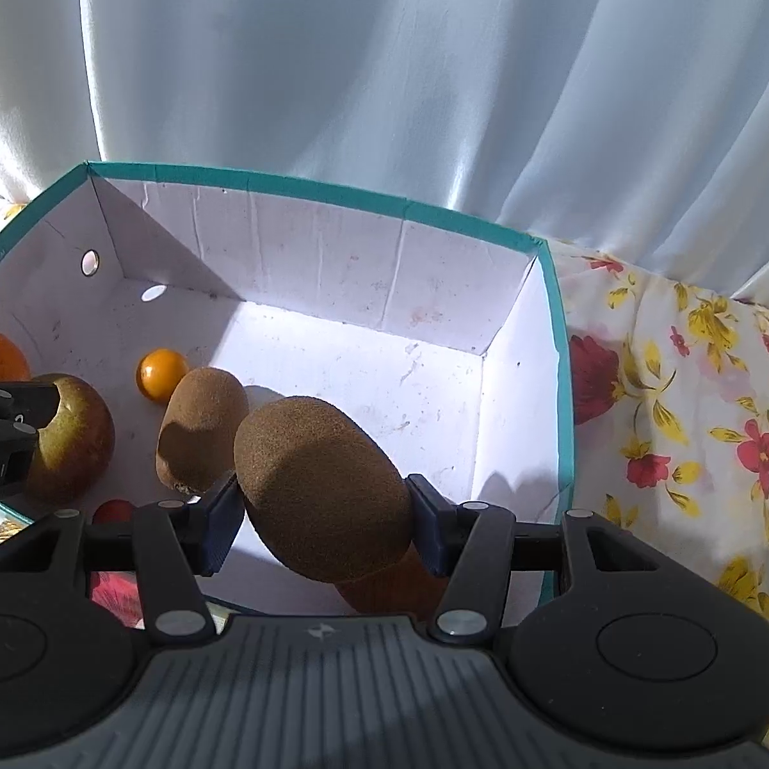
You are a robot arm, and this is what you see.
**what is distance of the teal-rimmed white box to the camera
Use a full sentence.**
The camera sees the teal-rimmed white box at a depth of 0.303 metres.

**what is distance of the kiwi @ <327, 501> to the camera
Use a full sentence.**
The camera sees the kiwi @ <327, 501> at a depth of 0.114 metres.

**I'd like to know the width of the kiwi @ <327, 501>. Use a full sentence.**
The kiwi @ <327, 501> is roughly 0.040 metres across.

